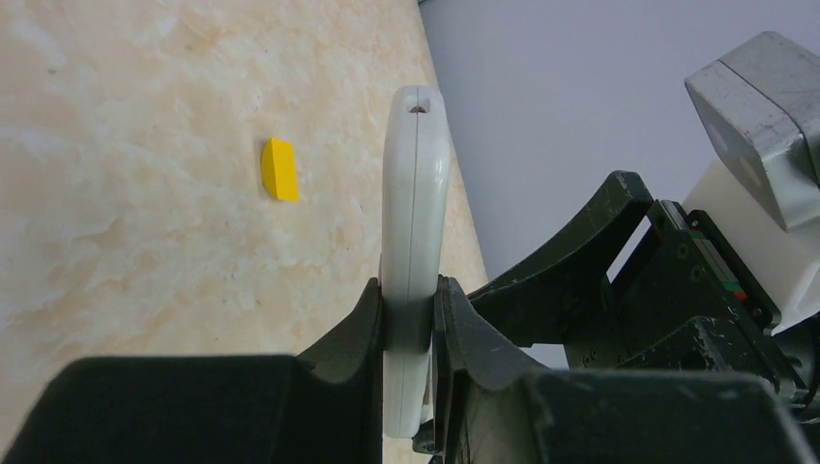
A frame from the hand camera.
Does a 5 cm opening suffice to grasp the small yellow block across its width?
Yes.
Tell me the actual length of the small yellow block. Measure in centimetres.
Roughly 5.2 cm.
